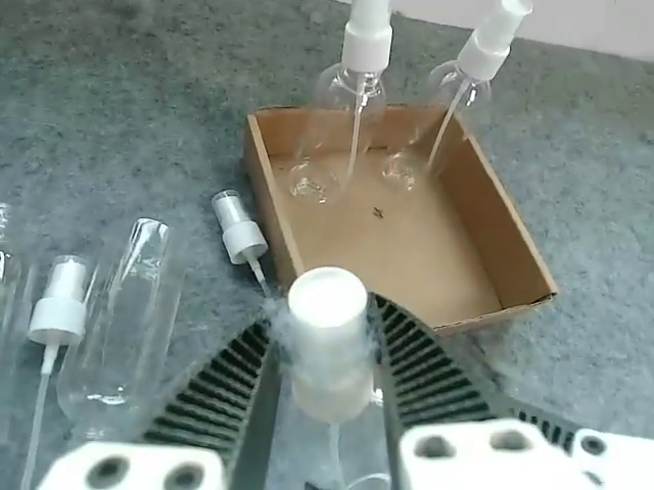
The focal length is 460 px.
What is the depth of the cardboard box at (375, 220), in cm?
27.9
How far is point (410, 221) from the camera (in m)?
0.300
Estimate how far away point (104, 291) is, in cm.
23.4
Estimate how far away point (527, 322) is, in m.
0.288
